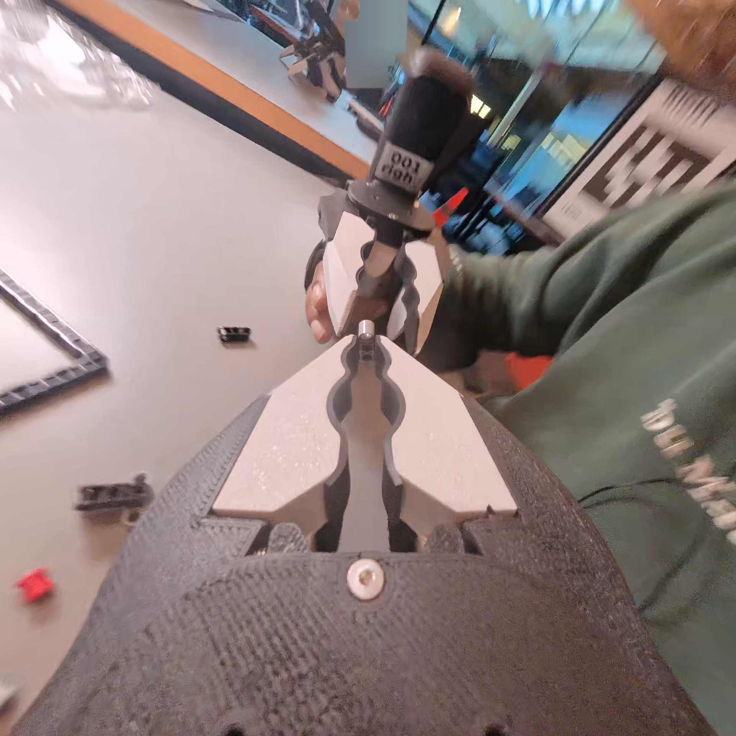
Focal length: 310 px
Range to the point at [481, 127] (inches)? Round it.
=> 48 in
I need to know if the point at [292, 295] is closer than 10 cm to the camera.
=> No
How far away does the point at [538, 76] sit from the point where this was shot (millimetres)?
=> 4423 mm
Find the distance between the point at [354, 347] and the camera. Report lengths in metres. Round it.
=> 0.12 m
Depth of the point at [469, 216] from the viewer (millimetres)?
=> 3652 mm
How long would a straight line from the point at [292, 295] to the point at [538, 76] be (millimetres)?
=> 6334 mm
